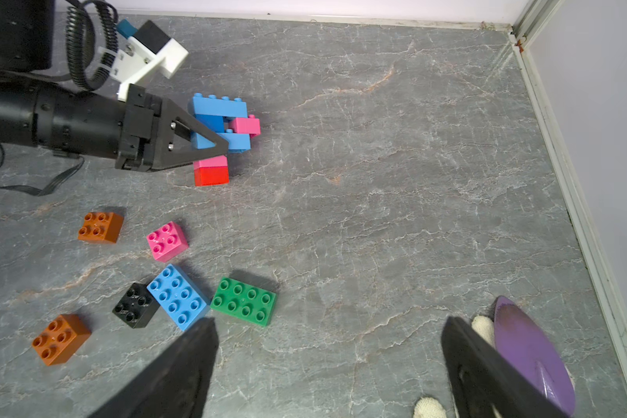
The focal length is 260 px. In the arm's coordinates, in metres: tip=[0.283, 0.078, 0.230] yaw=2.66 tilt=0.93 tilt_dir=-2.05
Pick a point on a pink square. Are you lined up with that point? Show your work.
Pink square: at (167, 240)
Where the gripper would land if lowered straight down: (328, 331)
Offset right in the picture ≈ -0.187 m
Offset up in the picture ≈ 0.084 m
Picture right, in the arm's axes = (cos(yaw), sin(yaw)) = (cos(2.66), sin(2.66)) = (-0.886, 0.463)
Picture up, in the arm's axes = (-sin(yaw), cos(yaw)) = (-0.463, -0.886)
Move = offset right × picture right + offset up × picture up = -0.187 × (-0.886, 0.463) + 0.084 × (-0.463, -0.886) = (0.127, -0.161) m
Goal = tip + move = (0.283, 0.078) + (0.127, -0.161) = (0.410, -0.083) m
Length of the move = √(0.127² + (-0.161)²) = 0.205 m
Lined up (within 0.02 m)? 0.205 ≥ 0.02, so no
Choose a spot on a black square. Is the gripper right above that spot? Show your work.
Black square: at (135, 304)
Where the gripper would land if lowered straight down: (328, 331)
Offset right in the picture ≈ -0.207 m
Offset up in the picture ≈ 0.020 m
Picture right, in the arm's axes = (cos(yaw), sin(yaw)) = (cos(2.66), sin(2.66)) = (-0.886, 0.463)
Picture up, in the arm's axes = (-sin(yaw), cos(yaw)) = (-0.463, -0.886)
Move = offset right × picture right + offset up × picture up = -0.207 × (-0.886, 0.463) + 0.020 × (-0.463, -0.886) = (0.174, -0.114) m
Goal = tip + move = (0.283, 0.078) + (0.174, -0.114) = (0.457, -0.036) m
Length of the move = √(0.174² + (-0.114)²) = 0.208 m
Lined up (within 0.02 m)? 0.208 ≥ 0.02, so no
